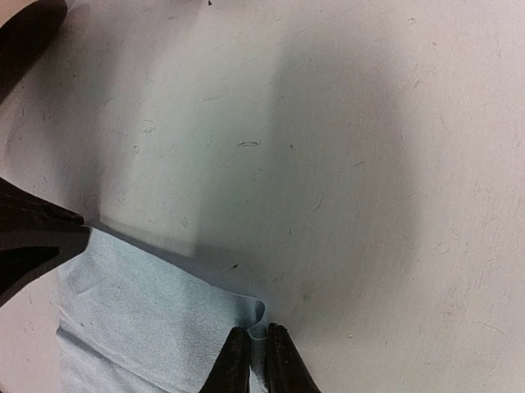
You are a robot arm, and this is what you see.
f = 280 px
(1) For alignment with the light blue cloth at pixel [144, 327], would you move the gripper left or right?
A. right
B. left
Solution: B
(2) What is the forward (approach-axis) distance from the jaw tips to the light blue cloth?
Solution: 0.8 centimetres
